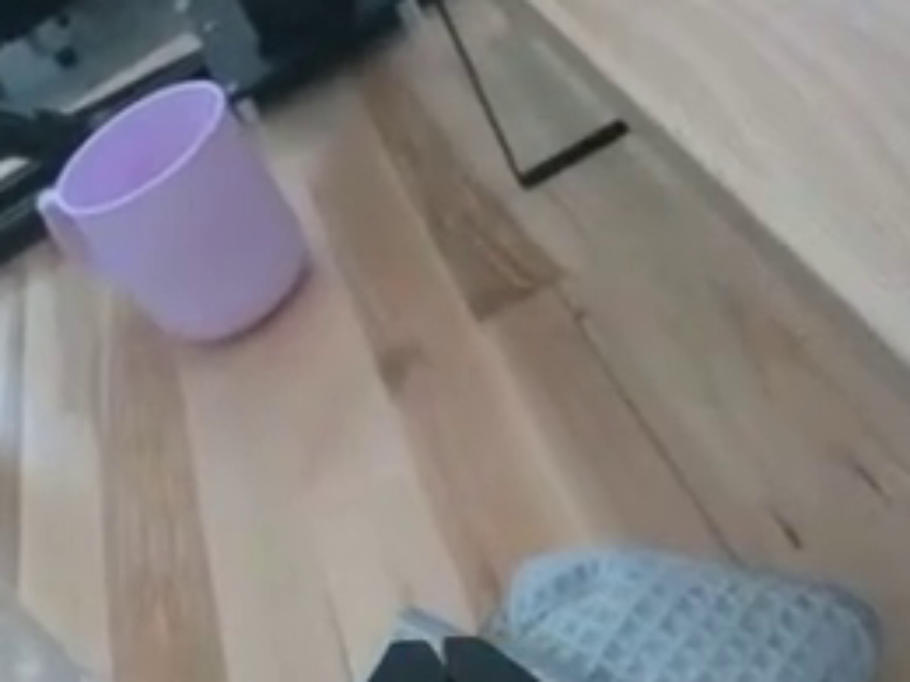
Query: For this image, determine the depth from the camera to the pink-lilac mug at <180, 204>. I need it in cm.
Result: 46.8 centimetres.
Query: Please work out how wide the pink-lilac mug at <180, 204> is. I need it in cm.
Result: About 11.7 centimetres, judging by the image.
